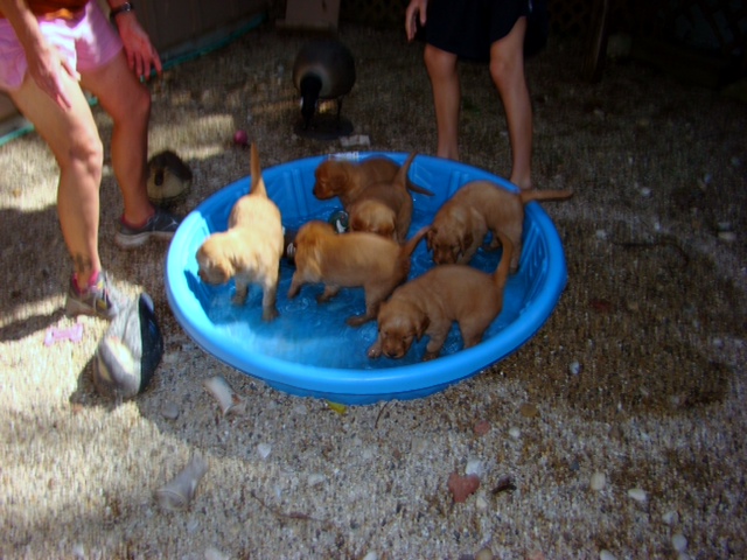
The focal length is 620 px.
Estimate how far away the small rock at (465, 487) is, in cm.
211.1
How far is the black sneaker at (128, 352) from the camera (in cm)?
232.6
